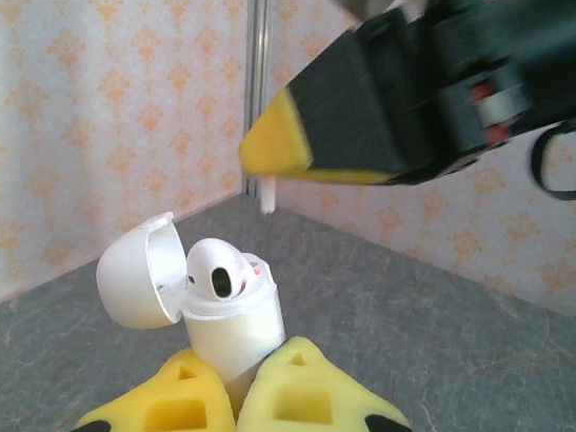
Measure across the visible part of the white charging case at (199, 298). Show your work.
Real size ~ 3.9 cm
Edges: (119, 238), (269, 351)
Size in the image = sqrt((269 - 119)**2 + (351 - 238)**2) = 188 px
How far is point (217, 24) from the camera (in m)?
0.794
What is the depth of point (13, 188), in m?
0.597
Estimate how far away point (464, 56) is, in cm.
13.2
